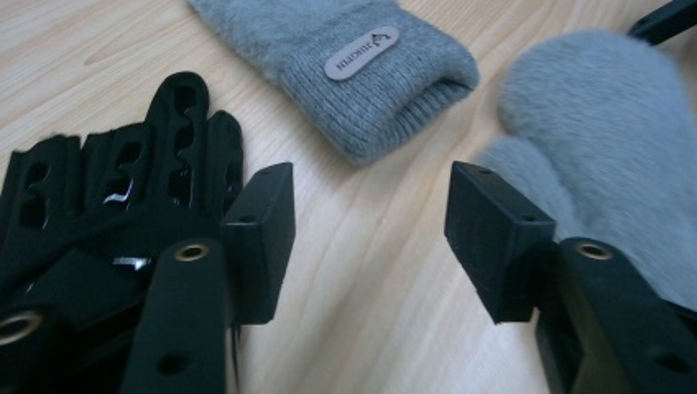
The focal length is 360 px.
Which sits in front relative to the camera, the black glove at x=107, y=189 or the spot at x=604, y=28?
black glove at x=107, y=189
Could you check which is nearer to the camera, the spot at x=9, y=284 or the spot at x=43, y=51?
spot at x=9, y=284
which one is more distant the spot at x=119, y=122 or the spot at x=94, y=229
spot at x=119, y=122
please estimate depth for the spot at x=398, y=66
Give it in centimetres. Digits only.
15.7
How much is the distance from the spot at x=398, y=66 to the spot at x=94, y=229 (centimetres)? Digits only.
14.3
